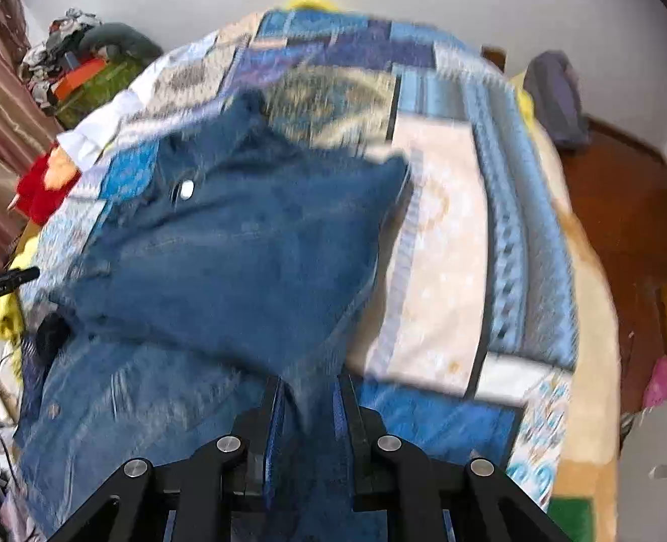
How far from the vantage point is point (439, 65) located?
0.389 meters

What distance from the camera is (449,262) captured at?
218 mm

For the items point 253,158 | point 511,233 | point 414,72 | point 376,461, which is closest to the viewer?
point 376,461

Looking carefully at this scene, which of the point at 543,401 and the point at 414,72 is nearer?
the point at 543,401

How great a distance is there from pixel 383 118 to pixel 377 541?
382mm

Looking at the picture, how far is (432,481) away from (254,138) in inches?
13.00

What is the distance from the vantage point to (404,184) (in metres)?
0.258

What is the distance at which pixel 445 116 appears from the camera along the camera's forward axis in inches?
12.73

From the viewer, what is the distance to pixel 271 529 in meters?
0.122

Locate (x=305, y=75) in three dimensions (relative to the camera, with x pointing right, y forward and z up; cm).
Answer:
(-3.4, 37.5, 27.9)

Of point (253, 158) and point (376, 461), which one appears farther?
point (253, 158)

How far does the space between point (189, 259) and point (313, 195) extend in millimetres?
129

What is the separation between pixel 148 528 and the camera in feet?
0.138

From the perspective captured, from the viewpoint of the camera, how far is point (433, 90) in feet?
1.153

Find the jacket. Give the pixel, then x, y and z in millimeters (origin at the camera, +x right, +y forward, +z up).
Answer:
(231, 265), at (-83, 244, 5)

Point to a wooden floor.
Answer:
[622,215]

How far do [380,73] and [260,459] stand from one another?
1.513ft

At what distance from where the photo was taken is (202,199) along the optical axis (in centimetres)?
32.5

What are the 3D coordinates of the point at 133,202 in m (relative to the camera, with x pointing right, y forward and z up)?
(-0.318, 0.414, 0.119)
